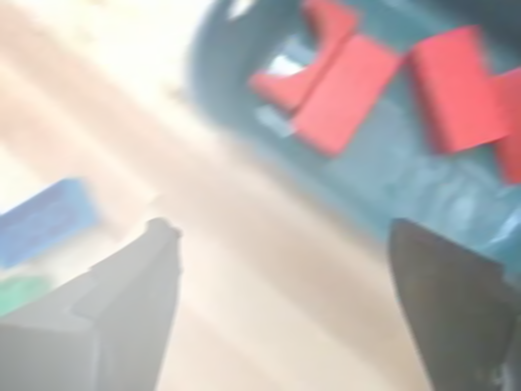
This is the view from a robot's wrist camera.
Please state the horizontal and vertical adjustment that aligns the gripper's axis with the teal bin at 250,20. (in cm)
0.8 left / 5.6 up
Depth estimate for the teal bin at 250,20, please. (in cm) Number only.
20.4
